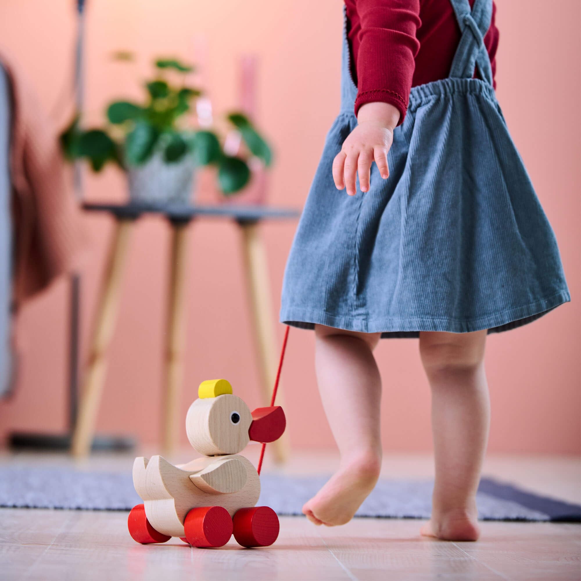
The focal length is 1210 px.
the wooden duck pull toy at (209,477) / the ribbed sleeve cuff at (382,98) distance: 0.4 meters
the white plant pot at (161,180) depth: 2.3 meters
